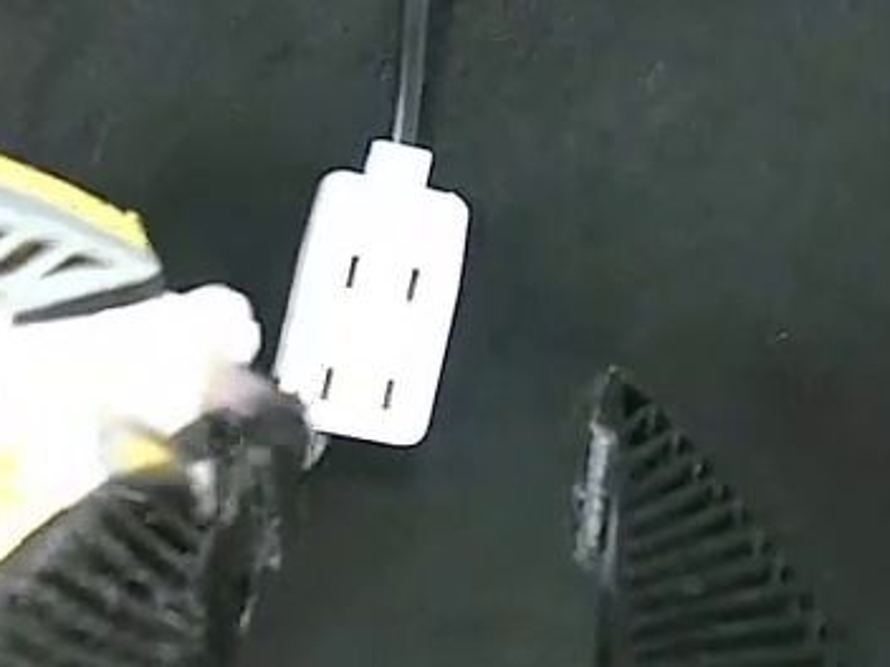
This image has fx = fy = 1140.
Operator: Tell me the distance between the camera and the white plug located at [383, 243].
[A] 882 mm
[B] 435 mm
[C] 1788 mm
[D] 215 mm
Robot: D
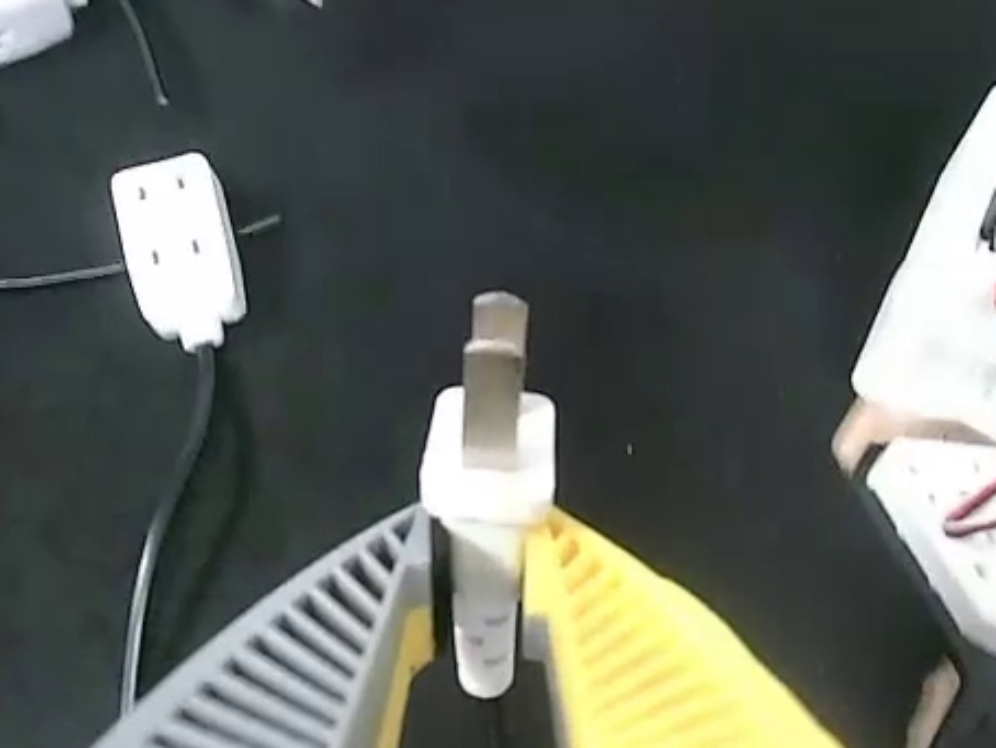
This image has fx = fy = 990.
Operator: Tell me the distance between the camera and the white plug located at [170, 202].
[A] 555 mm
[B] 302 mm
Robot: B
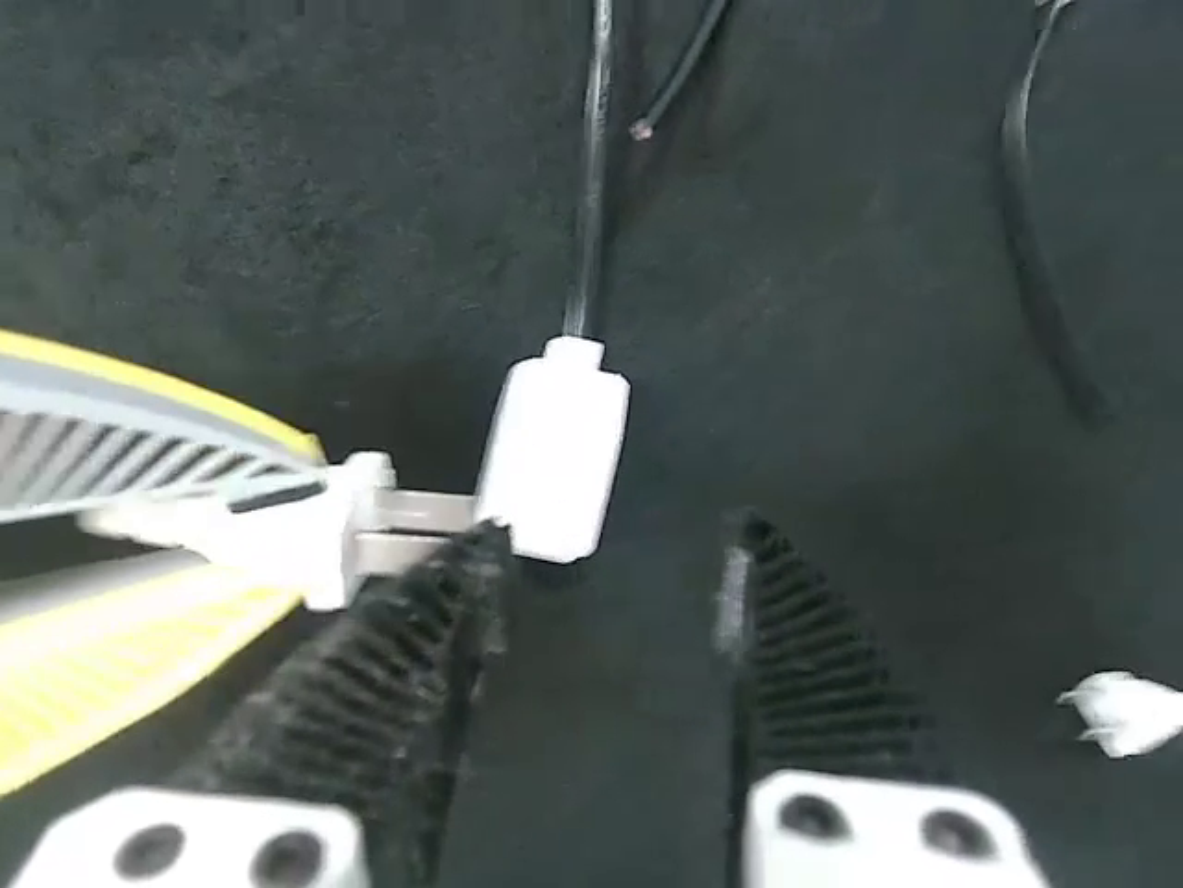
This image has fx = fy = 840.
Operator: Tell me the distance between the camera and the white plug located at [548, 472].
[A] 217 mm
[B] 311 mm
Robot: A
